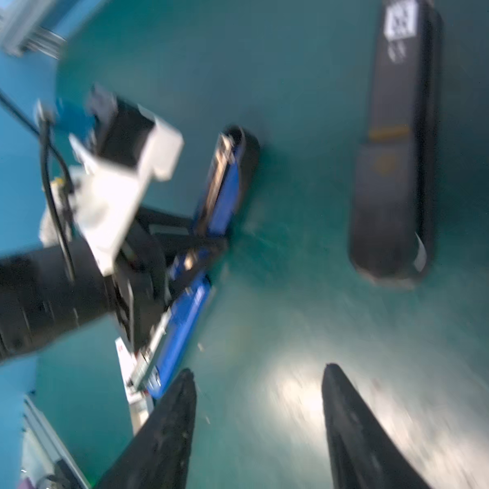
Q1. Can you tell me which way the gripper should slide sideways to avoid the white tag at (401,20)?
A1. left

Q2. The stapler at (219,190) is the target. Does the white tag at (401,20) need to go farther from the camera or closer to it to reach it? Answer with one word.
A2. farther

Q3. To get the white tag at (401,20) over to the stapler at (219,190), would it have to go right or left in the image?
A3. left

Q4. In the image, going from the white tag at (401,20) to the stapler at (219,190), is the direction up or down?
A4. down

